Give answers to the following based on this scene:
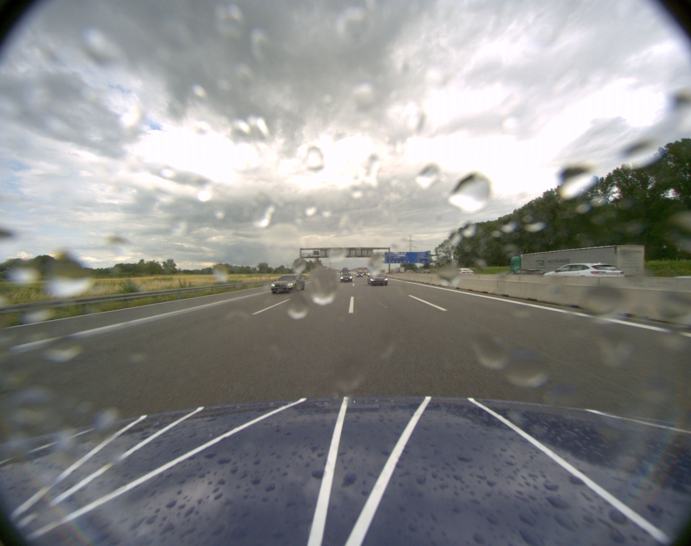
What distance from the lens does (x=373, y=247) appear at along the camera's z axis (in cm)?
7315

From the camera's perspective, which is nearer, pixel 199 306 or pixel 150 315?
pixel 150 315

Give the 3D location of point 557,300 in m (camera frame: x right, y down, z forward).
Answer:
(8.49, 0.99, 9.78)

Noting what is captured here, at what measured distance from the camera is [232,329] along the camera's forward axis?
24.4ft

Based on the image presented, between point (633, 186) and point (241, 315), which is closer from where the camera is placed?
point (241, 315)

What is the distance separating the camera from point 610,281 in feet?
39.4

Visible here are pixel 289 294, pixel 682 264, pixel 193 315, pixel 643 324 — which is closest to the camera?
pixel 643 324

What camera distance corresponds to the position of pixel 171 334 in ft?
23.6

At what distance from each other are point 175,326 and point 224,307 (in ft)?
15.0

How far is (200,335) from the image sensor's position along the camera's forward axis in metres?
6.87

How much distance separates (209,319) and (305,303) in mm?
4999

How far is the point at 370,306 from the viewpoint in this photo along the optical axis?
440 inches

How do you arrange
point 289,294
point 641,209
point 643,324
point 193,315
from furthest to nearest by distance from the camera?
point 641,209
point 289,294
point 193,315
point 643,324

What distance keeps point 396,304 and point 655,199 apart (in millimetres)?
102702

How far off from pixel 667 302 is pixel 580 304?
2389 mm

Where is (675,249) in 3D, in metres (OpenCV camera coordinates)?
(90.51, -7.16, 66.78)

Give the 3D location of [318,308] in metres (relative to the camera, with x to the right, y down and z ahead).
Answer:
(-1.32, 1.52, 11.37)

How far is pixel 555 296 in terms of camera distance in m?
9.89

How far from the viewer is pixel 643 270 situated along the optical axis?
2311 centimetres

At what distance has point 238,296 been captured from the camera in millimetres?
18387

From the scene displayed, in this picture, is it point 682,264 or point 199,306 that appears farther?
point 682,264

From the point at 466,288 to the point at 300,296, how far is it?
1206cm

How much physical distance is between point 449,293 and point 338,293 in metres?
8.06
